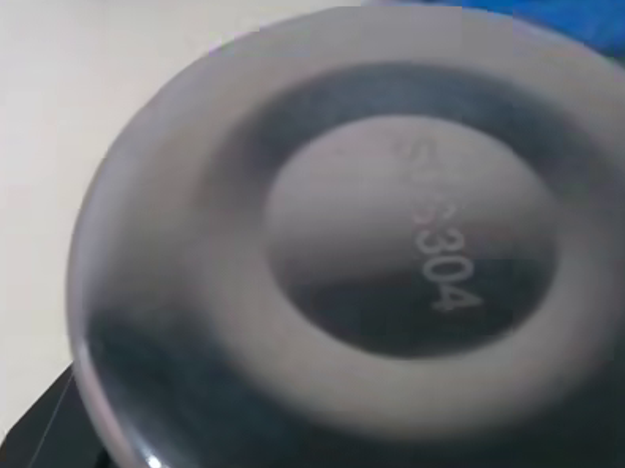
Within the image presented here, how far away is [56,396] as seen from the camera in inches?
2.68

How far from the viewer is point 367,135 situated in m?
0.06

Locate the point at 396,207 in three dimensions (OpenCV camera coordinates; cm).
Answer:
(0.8, -0.3, 6.1)

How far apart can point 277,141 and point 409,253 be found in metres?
0.02

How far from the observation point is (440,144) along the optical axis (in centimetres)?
6.3

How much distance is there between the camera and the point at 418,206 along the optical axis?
0.06 metres

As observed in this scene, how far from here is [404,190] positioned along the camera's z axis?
0.203ft

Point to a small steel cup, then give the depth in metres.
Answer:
(421, 282), 0.059 metres

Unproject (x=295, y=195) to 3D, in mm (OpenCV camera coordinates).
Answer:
(-2, -4, 61)

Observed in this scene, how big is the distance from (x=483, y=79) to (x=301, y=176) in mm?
22

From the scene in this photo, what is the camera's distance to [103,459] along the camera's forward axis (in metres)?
0.06

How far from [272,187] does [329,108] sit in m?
0.01

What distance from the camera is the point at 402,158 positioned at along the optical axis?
0.06 m

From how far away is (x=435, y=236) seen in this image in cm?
6.0

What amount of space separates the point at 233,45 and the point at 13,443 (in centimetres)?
4.9
